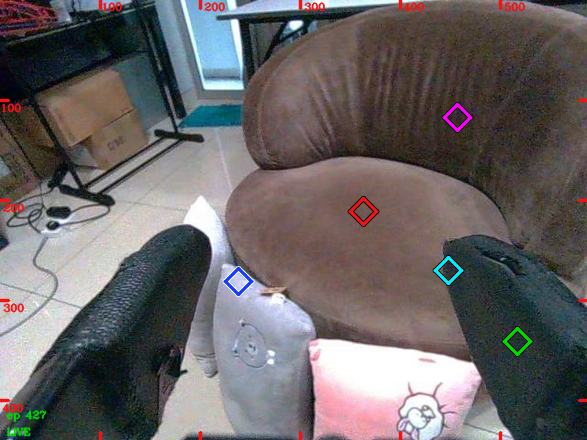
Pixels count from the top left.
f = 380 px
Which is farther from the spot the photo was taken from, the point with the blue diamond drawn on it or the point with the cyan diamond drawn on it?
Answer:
The point with the blue diamond drawn on it
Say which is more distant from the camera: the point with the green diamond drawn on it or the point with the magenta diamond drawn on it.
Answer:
The point with the magenta diamond drawn on it
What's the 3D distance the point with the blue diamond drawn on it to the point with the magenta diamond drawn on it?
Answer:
0.606m
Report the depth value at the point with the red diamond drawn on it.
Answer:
0.793m
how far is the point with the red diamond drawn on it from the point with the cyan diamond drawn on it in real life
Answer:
0.700m
